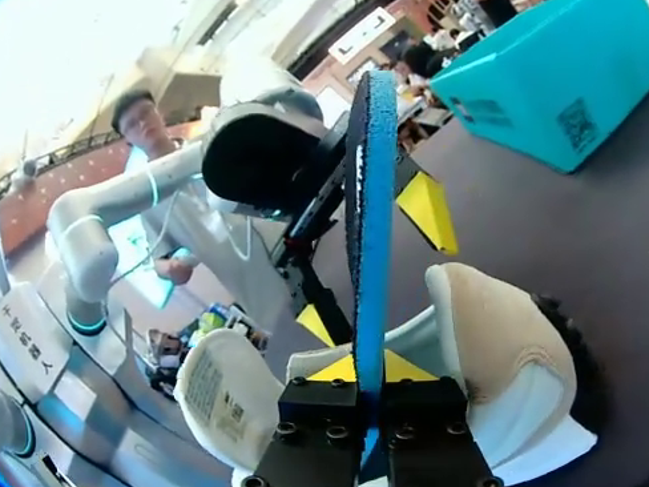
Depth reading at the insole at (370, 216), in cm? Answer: 6.5 cm
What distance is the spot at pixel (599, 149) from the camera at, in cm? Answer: 16.8 cm
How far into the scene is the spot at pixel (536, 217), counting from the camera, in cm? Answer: 20.8 cm
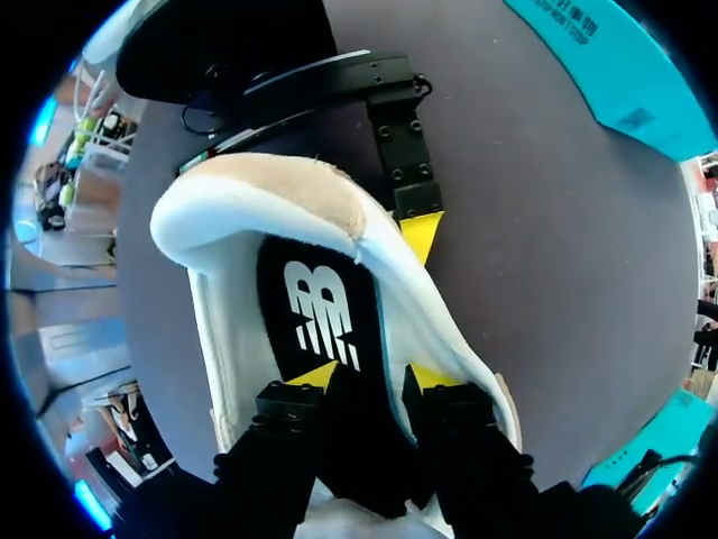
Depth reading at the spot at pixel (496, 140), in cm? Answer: 13.5 cm
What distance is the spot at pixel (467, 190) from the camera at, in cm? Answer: 13.9 cm
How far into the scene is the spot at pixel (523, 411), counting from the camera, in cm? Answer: 13.7 cm
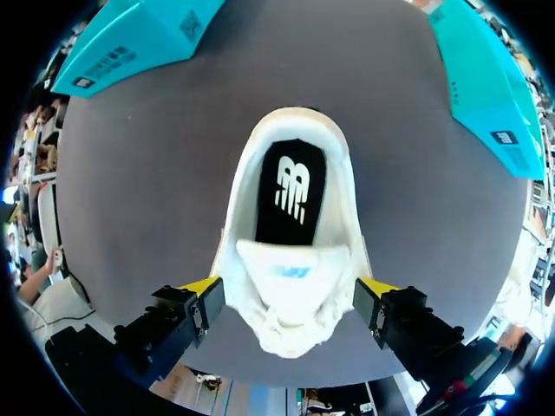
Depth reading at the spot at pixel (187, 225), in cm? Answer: 21.2 cm
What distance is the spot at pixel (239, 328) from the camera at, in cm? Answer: 24.8 cm
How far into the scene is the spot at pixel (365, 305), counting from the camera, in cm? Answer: 8.8 cm
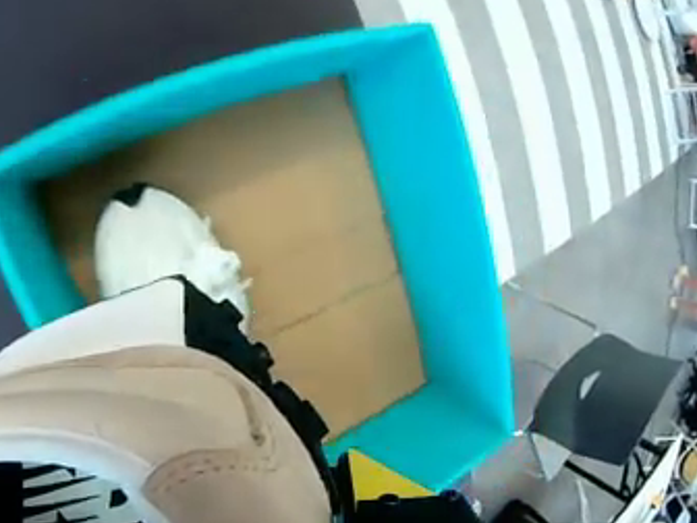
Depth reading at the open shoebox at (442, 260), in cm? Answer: 37.8 cm
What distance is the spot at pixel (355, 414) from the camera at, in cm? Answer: 45.4 cm
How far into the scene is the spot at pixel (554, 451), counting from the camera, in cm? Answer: 128.7 cm
